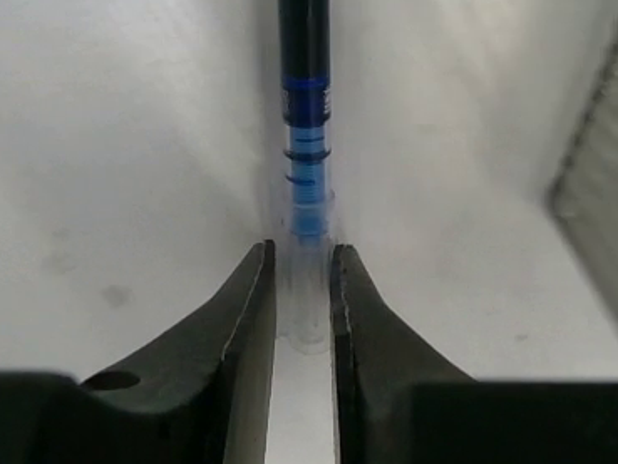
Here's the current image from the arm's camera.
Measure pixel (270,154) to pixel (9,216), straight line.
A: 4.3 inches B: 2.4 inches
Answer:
B
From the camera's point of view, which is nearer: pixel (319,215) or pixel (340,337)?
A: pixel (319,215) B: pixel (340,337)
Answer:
B
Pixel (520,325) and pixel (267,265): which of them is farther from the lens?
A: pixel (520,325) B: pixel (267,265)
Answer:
A
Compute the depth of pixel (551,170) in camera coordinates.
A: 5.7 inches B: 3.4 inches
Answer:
A
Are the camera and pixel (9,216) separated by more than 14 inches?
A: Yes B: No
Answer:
B
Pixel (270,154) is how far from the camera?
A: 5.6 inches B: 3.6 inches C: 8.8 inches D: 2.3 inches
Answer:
A
